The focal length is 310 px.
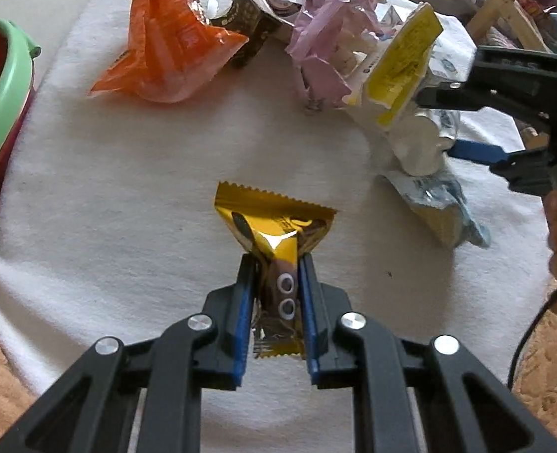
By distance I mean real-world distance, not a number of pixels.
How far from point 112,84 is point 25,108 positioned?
7.2cm

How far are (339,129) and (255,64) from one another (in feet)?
0.280

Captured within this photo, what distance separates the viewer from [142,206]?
0.167 metres

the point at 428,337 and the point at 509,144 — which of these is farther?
the point at 509,144

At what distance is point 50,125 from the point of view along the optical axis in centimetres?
16.0

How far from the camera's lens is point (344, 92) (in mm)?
186

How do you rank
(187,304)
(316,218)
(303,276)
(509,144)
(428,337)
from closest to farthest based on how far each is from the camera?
(303,276) < (316,218) < (187,304) < (428,337) < (509,144)

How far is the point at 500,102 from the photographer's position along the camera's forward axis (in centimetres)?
13.4

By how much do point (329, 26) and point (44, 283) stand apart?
23.9cm

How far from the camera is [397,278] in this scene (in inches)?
7.76

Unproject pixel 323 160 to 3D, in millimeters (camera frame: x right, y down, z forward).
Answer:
(32, -45, 209)

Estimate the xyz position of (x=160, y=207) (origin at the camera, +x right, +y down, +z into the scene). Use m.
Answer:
(-0.069, -0.010, 0.170)

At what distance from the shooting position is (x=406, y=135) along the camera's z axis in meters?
0.191

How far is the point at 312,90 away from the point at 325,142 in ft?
0.145

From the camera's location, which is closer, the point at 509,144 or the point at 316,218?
the point at 316,218

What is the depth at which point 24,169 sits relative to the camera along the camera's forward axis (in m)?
0.147

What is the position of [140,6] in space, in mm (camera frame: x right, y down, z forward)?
(-100, -153, 160)

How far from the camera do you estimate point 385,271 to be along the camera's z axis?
19.7cm

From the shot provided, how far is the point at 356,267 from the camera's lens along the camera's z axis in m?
0.192

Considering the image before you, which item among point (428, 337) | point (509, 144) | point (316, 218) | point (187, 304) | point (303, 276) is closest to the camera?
point (303, 276)

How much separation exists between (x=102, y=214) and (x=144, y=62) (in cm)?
10.2

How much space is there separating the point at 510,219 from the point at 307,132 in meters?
0.232
